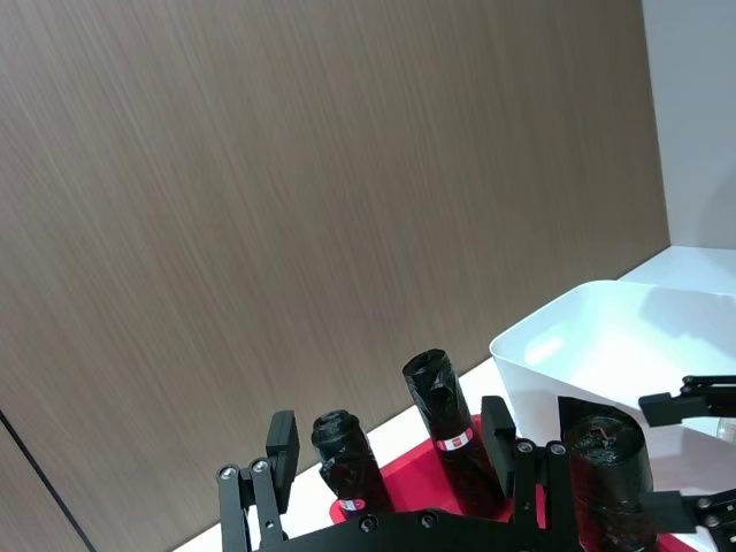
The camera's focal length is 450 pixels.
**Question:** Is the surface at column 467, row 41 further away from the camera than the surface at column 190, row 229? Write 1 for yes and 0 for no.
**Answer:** 1

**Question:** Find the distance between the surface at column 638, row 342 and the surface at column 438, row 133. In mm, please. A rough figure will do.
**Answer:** 359 millimeters.

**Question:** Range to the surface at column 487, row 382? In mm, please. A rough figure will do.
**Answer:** 638 millimeters.

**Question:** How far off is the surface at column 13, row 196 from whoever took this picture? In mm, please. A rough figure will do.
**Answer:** 416 millimeters.

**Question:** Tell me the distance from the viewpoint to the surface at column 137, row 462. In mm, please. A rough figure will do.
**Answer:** 488 millimeters.

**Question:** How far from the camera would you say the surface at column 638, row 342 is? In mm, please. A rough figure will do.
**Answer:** 534 millimeters.

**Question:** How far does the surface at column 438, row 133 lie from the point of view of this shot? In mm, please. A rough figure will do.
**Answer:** 605 millimeters.

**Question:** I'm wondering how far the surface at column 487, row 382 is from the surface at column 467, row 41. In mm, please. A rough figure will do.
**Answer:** 468 millimeters.

